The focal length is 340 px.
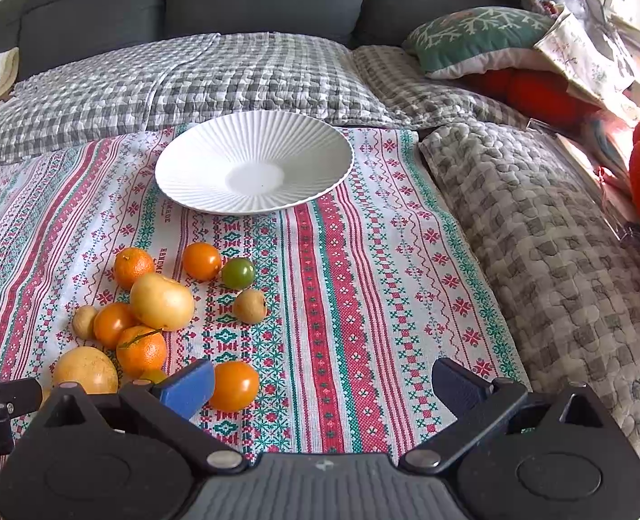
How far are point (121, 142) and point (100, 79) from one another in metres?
0.234

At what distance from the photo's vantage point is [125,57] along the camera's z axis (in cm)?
61.0

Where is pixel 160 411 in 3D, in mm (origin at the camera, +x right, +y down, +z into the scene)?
(-39, 36, 69)

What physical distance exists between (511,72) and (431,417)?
0.594 m

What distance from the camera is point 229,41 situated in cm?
68.3

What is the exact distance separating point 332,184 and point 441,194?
6.63 inches

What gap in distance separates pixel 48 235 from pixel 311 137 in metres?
0.330

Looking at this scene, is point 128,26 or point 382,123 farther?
point 128,26

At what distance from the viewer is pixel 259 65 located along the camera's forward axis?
500mm

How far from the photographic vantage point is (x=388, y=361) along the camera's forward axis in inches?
9.30

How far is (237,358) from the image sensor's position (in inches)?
8.98

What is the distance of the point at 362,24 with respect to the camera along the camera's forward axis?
75.5 centimetres

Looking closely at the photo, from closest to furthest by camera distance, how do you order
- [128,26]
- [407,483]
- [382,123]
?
[407,483], [382,123], [128,26]

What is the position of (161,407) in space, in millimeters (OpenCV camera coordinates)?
(-40, 36, 71)

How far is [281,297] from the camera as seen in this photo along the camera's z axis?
263 millimetres

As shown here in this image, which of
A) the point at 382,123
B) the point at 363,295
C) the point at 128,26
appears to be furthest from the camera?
the point at 128,26

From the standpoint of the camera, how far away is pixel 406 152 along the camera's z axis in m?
0.422

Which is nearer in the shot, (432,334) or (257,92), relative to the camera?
(432,334)

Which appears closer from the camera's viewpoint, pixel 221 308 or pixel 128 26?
pixel 221 308

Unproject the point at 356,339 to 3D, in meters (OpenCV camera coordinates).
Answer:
(0.027, 0.059, 0.246)

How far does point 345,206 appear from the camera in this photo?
337mm

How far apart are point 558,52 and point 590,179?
0.256 m

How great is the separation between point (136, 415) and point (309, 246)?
247 millimetres
